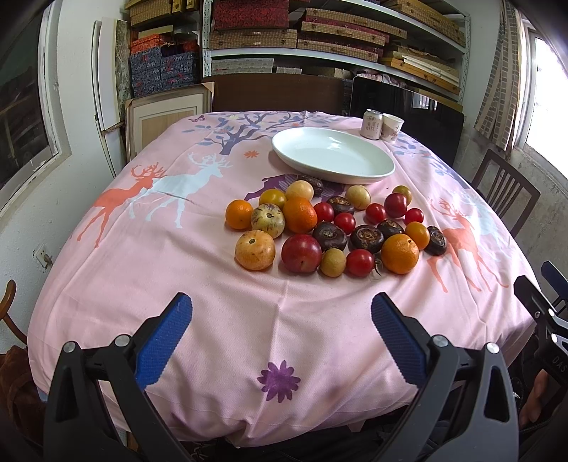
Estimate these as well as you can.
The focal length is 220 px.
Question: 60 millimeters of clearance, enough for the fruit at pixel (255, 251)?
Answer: Yes

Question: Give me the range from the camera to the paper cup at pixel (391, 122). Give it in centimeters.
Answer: 55.6 centimeters

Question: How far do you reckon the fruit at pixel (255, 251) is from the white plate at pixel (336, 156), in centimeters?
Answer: 33.4 centimeters

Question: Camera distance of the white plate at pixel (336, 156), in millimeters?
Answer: 450 millimeters

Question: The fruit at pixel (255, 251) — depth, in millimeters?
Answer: 216 millimeters

